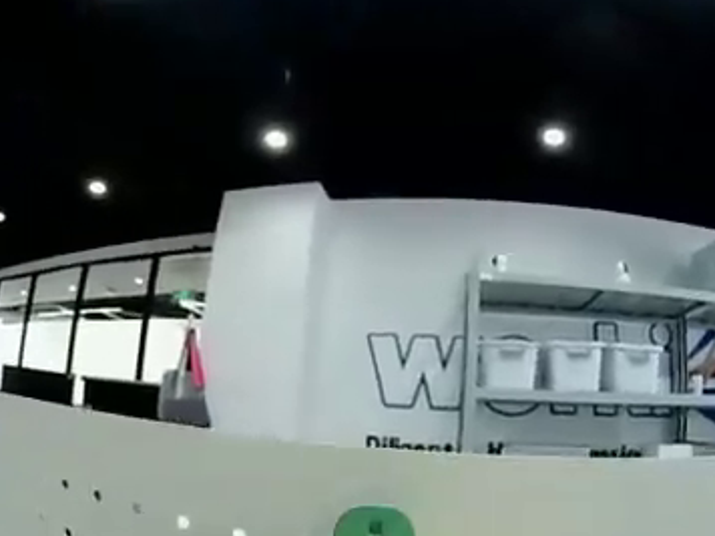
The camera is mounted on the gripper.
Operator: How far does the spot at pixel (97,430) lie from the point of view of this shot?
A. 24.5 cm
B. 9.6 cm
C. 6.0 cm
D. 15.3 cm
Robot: D.
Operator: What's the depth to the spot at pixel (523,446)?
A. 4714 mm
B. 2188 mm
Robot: B.
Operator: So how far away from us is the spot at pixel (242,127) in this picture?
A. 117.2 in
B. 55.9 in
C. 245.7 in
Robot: A.
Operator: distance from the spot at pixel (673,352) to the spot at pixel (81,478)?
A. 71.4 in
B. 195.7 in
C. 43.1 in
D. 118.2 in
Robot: D.
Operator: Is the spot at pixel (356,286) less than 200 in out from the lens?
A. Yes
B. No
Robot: A.
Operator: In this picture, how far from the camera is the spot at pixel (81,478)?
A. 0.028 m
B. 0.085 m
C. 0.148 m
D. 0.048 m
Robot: C.
